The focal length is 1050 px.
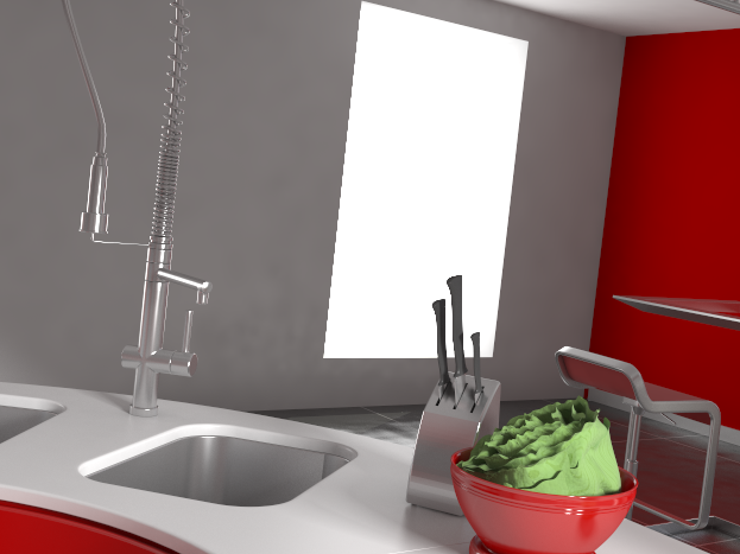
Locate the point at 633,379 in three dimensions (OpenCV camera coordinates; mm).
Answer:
(830, 322, 3268)

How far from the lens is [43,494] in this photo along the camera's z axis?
1.40 m

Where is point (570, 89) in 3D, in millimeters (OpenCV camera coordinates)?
(1367, -1280, 7068)

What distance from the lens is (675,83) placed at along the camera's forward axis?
6898mm

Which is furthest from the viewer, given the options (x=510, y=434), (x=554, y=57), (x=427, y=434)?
(x=554, y=57)

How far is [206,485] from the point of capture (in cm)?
186

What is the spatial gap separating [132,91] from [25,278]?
1.06m

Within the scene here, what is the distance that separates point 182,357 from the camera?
1847 mm

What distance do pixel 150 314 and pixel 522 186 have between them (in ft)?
17.4

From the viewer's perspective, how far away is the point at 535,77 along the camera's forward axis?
6884 millimetres

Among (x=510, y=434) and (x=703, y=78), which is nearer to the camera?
(x=510, y=434)

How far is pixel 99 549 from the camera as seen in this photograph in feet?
4.46

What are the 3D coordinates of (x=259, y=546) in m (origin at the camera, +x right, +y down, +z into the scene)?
(-0.13, 0.32, 1.26)

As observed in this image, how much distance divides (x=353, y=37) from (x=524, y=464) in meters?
5.16

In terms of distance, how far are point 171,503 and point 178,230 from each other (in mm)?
4379

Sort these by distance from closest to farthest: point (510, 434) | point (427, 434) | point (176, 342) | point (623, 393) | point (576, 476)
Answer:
point (576, 476)
point (510, 434)
point (427, 434)
point (623, 393)
point (176, 342)

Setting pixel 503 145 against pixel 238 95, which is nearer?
pixel 238 95

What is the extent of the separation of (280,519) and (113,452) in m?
0.37

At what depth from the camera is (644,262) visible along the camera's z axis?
707cm

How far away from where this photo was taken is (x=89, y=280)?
5455 millimetres

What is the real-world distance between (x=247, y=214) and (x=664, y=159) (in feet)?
9.50

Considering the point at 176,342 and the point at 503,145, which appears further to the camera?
the point at 503,145

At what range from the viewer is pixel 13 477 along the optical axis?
1450 mm
